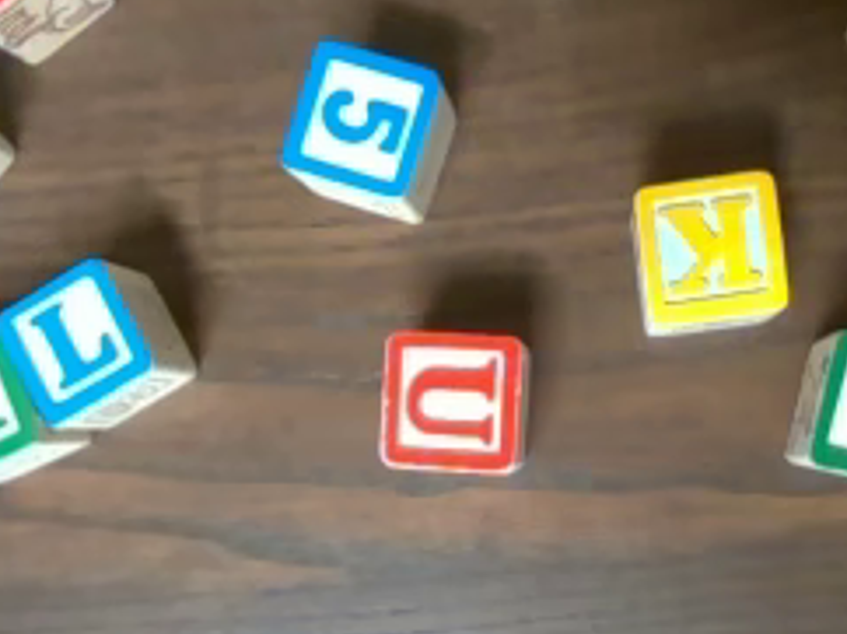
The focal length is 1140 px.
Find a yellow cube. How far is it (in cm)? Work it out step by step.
Pixel: (708, 218)
Opposite edges: (701, 178), (719, 328)
Apparent size = sqrt((719 - 701)**2 + (328 - 178)**2) = 151 px
True size ~ 3.2 cm
Depth = focal length * true size / apparent size = 1140 * 3.2 / 151 = 24.2 cm
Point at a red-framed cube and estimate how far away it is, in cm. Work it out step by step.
Pixel: (453, 422)
Opposite edges: (383, 404), (526, 404)
Apparent size = 526 - 383 = 143 px
True size ~ 3.2 cm
Depth = focal length * true size / apparent size = 1140 * 3.2 / 143 = 25.5 cm
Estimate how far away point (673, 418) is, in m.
0.28
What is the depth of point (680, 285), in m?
0.24
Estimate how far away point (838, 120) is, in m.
0.27
